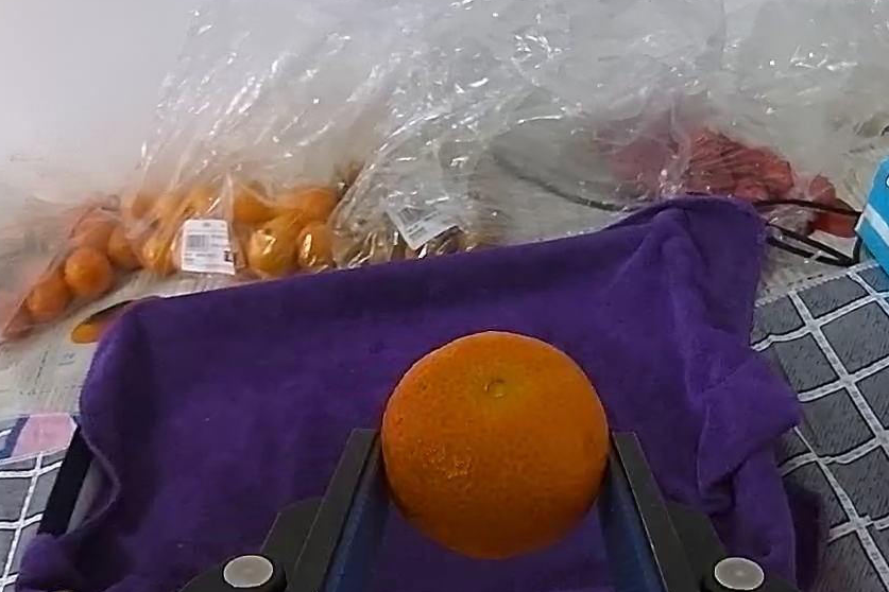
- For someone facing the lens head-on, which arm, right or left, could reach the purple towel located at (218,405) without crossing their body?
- Right.
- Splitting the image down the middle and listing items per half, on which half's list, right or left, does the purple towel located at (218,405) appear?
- Left.
